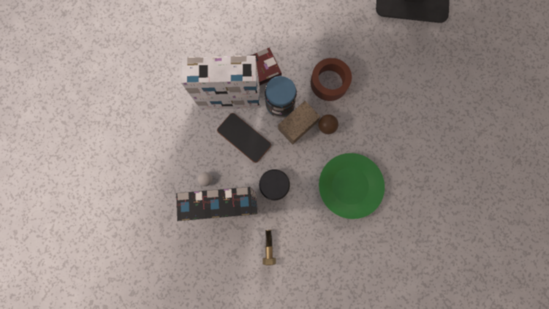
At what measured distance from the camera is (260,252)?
0.935 meters

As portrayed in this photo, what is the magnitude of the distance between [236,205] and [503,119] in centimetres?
81.3

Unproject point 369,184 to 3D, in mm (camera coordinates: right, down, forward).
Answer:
(265, 85, 960)

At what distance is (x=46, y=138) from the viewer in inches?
39.06

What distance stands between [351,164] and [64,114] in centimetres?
84.3

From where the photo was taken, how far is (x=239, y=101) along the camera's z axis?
940 mm

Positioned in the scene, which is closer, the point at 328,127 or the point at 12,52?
the point at 328,127

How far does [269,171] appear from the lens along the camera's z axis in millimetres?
937

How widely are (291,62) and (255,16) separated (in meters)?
0.184

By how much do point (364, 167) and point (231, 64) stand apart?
459 mm

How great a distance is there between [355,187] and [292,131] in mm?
237

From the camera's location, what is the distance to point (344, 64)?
0.974 m

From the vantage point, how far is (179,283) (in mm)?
923

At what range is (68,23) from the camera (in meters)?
1.052

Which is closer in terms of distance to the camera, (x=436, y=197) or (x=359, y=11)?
(x=436, y=197)

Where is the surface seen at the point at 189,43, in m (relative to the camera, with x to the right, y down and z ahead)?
(-0.258, -0.334, 1.039)

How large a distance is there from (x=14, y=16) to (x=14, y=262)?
73.4 cm

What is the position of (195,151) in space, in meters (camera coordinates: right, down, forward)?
(-0.225, -0.008, 0.983)

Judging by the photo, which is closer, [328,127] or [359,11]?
[328,127]

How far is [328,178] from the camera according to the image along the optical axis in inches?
37.71

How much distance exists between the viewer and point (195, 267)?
93.0 centimetres
